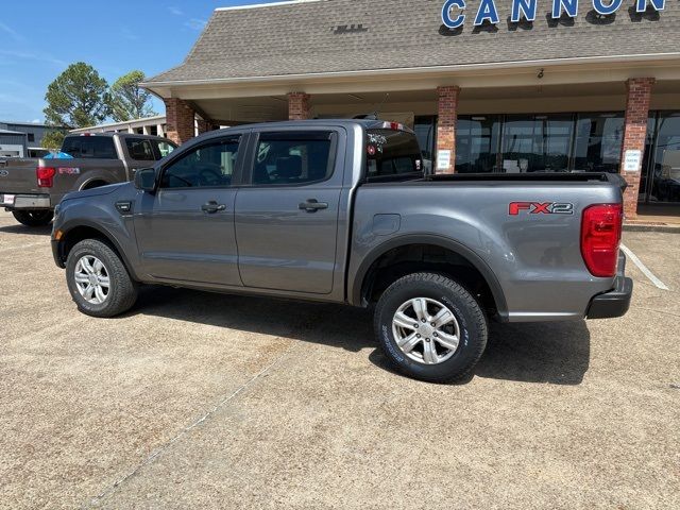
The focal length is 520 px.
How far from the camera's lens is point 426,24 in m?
13.0

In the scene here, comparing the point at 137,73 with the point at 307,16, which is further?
the point at 137,73

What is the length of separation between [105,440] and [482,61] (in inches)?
404

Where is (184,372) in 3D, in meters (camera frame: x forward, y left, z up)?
(3.78, 1.14, -0.86)

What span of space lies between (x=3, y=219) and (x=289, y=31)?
881 cm

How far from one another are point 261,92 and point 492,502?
39.8ft

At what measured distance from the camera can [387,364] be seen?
12.9 ft

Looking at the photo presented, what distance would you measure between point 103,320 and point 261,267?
1.90 meters

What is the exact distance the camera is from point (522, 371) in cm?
387

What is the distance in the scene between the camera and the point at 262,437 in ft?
9.67

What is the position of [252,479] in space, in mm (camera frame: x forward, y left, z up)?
(2574, 435, -1115)

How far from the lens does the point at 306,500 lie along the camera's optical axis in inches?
95.4

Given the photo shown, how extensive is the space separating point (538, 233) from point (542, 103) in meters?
12.8

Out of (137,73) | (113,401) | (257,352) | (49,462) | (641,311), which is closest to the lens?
(49,462)

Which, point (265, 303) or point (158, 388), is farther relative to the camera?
point (265, 303)

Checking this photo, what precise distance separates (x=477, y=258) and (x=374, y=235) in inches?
28.9

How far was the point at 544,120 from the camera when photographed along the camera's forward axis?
49.0 ft

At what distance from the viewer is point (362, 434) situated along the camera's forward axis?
298 cm

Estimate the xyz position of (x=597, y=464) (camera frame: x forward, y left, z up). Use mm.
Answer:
(2691, -1337, -1089)

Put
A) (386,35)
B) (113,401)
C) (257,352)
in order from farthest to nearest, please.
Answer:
1. (386,35)
2. (257,352)
3. (113,401)

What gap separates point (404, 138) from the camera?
15.4 ft

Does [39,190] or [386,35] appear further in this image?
[386,35]

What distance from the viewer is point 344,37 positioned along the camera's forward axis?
1370 cm
